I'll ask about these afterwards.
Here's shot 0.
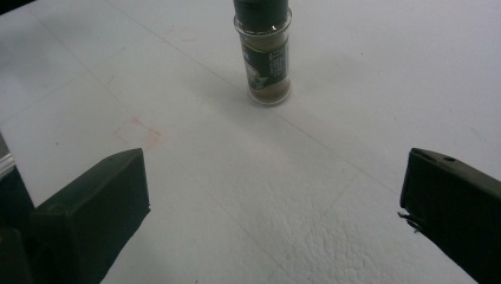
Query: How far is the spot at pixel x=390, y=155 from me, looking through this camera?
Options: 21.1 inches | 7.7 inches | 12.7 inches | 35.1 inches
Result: 7.7 inches
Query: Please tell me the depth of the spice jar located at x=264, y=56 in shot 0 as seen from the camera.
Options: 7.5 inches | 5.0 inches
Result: 7.5 inches
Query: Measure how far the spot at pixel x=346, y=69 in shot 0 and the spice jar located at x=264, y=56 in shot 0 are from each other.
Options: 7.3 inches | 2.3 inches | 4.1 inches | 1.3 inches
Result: 4.1 inches
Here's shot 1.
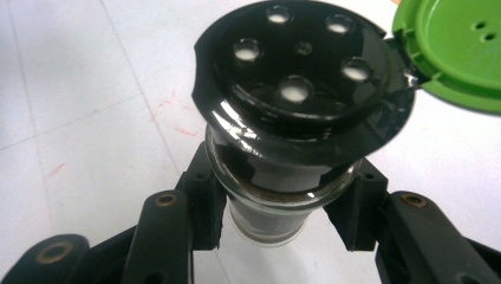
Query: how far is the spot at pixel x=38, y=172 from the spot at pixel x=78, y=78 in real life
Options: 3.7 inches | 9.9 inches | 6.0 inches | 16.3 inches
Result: 3.7 inches
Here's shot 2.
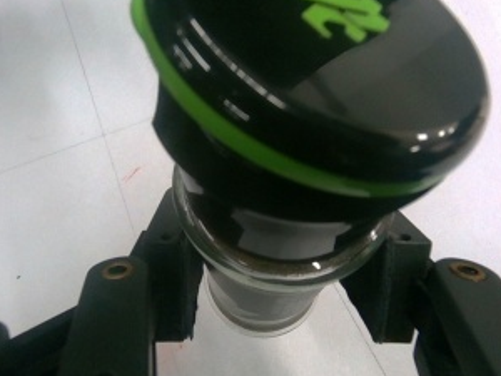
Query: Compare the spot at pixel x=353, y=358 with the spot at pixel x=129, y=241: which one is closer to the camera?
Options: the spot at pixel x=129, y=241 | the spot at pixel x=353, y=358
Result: the spot at pixel x=353, y=358
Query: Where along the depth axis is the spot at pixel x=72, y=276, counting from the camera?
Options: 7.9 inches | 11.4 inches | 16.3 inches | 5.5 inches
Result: 7.9 inches
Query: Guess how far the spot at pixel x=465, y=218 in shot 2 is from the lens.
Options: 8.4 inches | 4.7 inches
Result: 8.4 inches
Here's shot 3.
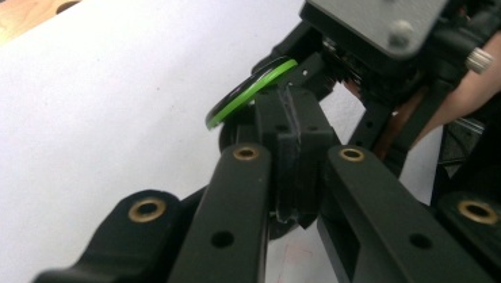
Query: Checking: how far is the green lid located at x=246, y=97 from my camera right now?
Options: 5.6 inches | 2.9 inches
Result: 5.6 inches
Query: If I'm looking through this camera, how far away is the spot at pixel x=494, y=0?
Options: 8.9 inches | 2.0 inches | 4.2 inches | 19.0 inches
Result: 4.2 inches
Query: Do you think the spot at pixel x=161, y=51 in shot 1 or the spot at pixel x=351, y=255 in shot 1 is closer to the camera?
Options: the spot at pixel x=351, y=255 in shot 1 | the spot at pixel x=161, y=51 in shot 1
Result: the spot at pixel x=351, y=255 in shot 1
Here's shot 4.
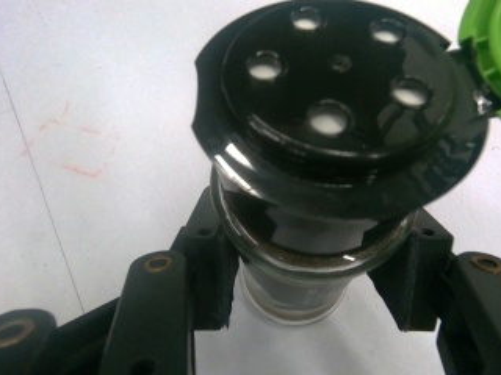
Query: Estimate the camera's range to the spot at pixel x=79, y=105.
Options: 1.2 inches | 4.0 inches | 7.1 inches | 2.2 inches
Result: 7.1 inches
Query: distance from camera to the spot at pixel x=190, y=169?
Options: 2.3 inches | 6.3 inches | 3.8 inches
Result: 6.3 inches
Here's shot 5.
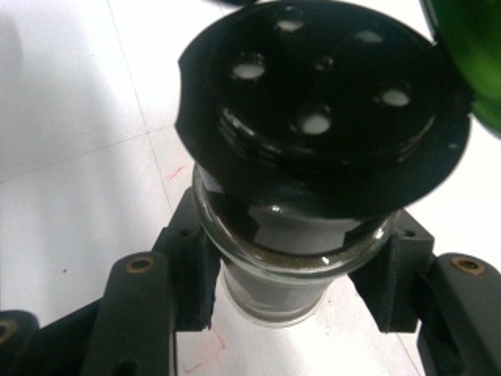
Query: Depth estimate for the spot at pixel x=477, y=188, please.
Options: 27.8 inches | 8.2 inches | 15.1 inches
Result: 8.2 inches
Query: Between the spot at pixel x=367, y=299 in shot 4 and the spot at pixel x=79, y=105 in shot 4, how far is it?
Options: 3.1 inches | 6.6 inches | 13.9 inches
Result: 6.6 inches
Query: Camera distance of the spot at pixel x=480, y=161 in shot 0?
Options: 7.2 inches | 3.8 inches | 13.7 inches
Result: 7.2 inches
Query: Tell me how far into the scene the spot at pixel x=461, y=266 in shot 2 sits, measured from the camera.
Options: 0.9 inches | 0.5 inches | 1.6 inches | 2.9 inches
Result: 2.9 inches
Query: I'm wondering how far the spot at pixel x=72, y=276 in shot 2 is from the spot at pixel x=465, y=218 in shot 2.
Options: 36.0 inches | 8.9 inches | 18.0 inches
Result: 8.9 inches
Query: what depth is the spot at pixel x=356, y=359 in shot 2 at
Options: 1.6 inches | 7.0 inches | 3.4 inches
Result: 7.0 inches
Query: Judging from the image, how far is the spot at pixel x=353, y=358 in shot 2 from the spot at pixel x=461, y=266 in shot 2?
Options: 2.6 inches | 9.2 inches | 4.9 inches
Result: 4.9 inches
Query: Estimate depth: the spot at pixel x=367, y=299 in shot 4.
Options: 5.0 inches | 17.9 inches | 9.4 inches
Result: 5.0 inches
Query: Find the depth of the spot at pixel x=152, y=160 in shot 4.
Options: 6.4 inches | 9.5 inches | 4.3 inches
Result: 6.4 inches
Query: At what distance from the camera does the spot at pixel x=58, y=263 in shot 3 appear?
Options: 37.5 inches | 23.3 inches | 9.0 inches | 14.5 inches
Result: 9.0 inches
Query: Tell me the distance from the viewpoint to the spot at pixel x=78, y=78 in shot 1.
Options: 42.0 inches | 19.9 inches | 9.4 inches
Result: 9.4 inches
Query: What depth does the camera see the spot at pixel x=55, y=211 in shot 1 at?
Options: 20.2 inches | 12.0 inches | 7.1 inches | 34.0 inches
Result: 7.1 inches
